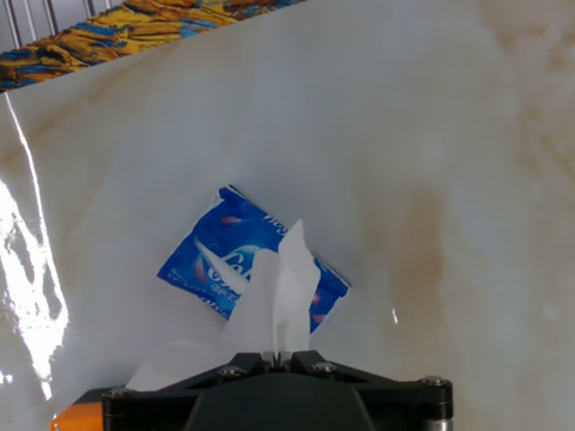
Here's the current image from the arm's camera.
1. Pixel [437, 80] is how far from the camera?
0.435 m
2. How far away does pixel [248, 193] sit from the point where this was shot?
0.481 m
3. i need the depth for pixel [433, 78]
0.435 m
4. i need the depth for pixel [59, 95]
0.502 m
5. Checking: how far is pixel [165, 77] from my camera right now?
0.480 m
